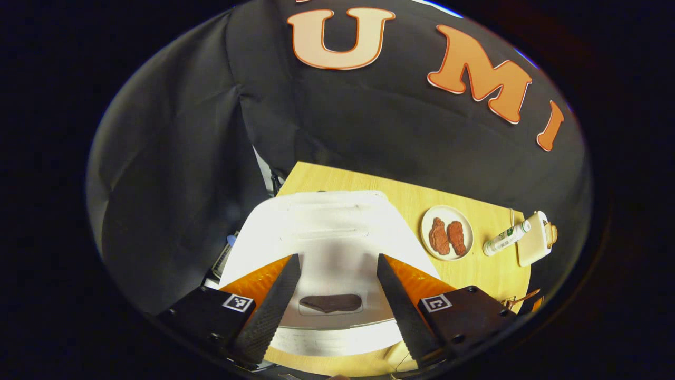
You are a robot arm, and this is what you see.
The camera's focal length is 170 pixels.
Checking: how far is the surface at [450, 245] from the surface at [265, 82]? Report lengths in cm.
92.1 centimeters
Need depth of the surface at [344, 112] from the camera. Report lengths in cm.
51.9 centimeters
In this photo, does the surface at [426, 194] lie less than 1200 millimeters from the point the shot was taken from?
yes
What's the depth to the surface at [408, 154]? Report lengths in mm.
565 millimeters
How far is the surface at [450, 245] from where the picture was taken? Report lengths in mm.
402 millimeters
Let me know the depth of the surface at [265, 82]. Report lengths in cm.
48.0 centimeters
